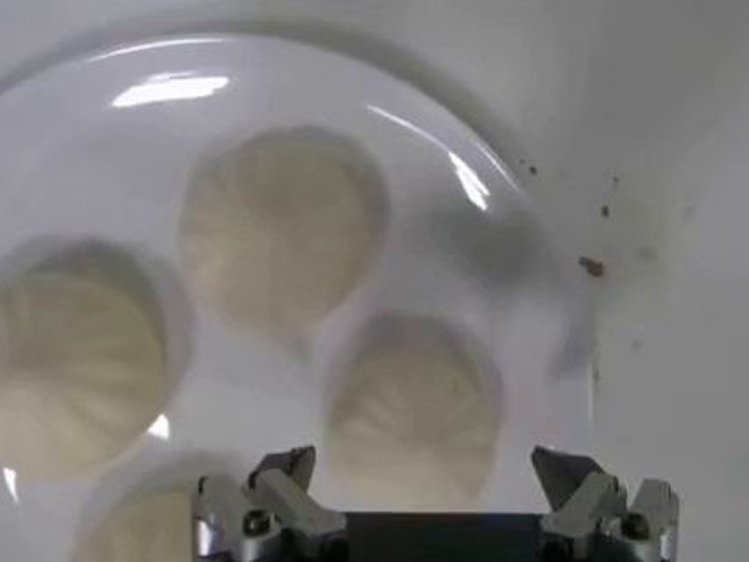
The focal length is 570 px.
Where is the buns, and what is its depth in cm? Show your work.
Position in the image: (281, 224)
Edge pixels: (215, 306), (347, 141)
Span in the image = sqrt((347 - 215)^2 + (306 - 141)^2) = 211 px
Physical span ≈ 9.5 cm
Distance from the camera = focal length * physical span / span in the image = 570 * 9.5 / 211 = 25.7 cm
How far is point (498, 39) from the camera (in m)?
0.283
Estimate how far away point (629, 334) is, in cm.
30.2
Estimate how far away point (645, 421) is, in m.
0.306
